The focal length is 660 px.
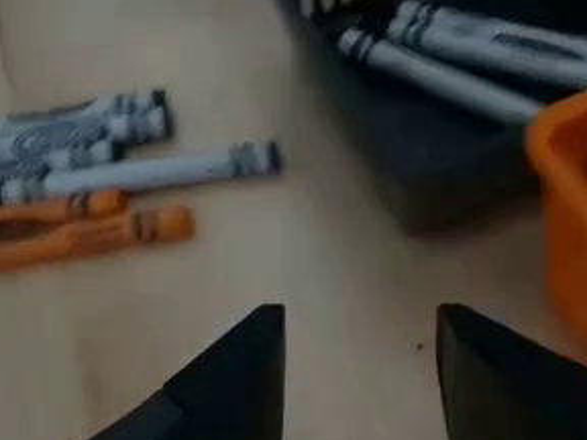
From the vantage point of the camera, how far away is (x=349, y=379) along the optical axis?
0.161 m

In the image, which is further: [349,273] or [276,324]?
[349,273]

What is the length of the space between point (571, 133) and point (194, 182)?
0.354ft

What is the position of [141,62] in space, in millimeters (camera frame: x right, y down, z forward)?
(-51, -53, 224)

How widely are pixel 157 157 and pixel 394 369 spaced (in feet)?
0.313

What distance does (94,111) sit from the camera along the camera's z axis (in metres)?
0.203

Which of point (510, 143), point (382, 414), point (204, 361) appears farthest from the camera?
point (382, 414)

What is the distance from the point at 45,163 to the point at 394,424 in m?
0.122

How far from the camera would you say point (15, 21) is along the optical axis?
241 millimetres

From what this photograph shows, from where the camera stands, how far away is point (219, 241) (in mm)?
185

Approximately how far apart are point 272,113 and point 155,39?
55 millimetres

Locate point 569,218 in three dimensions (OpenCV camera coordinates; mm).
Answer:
(54, 0, 128)

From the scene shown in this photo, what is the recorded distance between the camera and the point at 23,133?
20.1cm

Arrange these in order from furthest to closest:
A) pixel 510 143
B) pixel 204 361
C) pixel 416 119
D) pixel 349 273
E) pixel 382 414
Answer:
pixel 416 119
pixel 349 273
pixel 382 414
pixel 510 143
pixel 204 361

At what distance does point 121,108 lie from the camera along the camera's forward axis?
0.202 m

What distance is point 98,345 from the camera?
172 millimetres

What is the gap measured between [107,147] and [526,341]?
0.143m

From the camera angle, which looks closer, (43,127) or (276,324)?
(276,324)

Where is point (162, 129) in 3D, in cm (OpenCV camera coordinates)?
(-3.9, -2.7, 19.9)

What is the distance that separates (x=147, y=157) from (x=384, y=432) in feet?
0.350

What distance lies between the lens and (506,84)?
0.656ft

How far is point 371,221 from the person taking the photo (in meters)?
0.184

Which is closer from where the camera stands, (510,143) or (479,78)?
(510,143)
